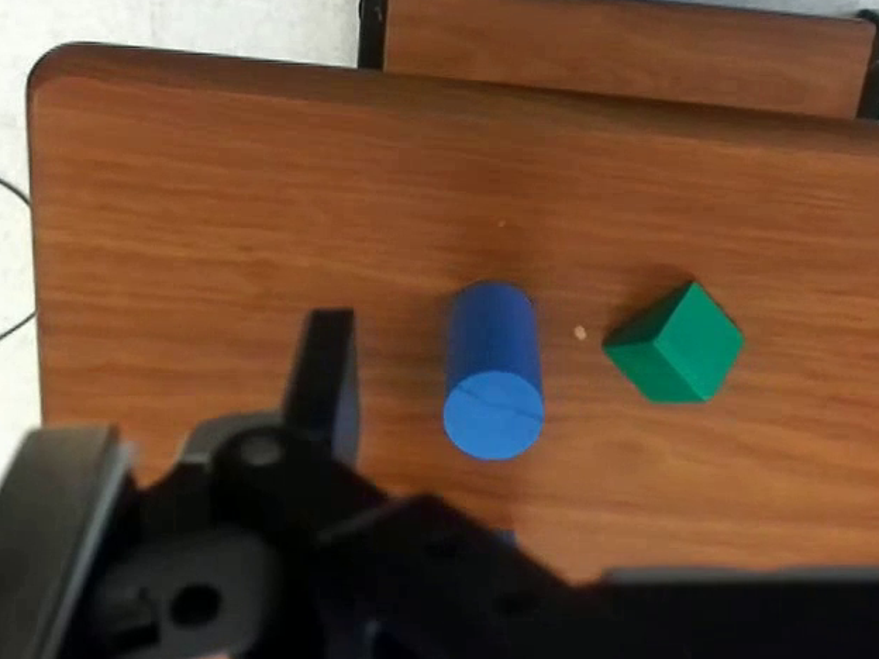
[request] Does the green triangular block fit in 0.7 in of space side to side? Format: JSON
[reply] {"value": false}
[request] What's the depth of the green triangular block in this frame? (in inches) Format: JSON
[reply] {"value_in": 13.2}
